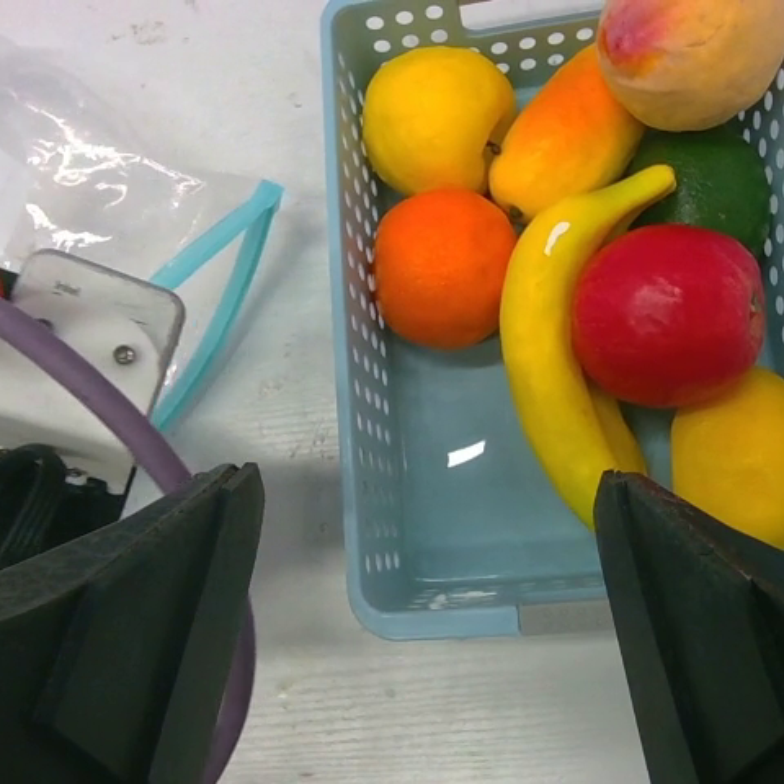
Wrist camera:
Among the peach at (694, 56) and the red fruit at (663, 314), the end effector's fingertips are closer to the red fruit.
For the fingers to line up with the banana at (547, 329), the hand should shift 4.9 cm right.
Judging by eye, the banana at (547, 329) is 29.9 cm from the camera.
